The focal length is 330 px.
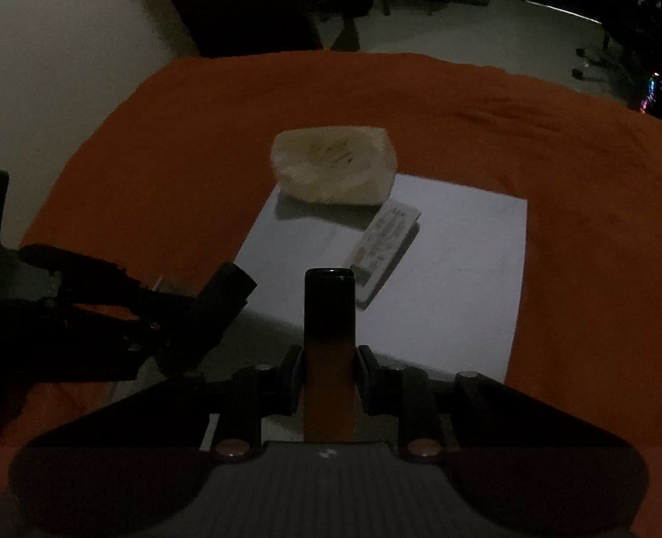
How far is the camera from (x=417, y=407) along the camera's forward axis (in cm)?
7.3

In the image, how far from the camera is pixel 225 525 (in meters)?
0.037

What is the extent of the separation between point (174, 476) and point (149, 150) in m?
0.864

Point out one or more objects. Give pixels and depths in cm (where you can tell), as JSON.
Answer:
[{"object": "pack", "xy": [338, 168]}, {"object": "orange cloth", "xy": [178, 157], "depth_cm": 65.6}]

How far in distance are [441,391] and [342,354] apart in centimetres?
4.7

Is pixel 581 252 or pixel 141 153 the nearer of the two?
pixel 581 252

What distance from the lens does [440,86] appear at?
55.7 centimetres

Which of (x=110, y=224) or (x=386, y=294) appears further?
(x=110, y=224)

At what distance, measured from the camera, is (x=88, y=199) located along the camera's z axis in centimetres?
68.6

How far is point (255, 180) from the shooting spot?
0.561 meters

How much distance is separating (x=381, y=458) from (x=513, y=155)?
52.2 cm

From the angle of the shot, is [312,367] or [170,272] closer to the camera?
[312,367]

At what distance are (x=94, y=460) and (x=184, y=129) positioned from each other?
83.7 centimetres

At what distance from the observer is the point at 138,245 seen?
563 millimetres

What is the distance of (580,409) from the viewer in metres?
0.260

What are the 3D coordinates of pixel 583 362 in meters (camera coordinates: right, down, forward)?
(0.293, 0.105, 0.282)

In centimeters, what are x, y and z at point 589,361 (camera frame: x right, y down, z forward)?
(30.3, 10.3, 27.9)

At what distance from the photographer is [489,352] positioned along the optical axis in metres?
0.309
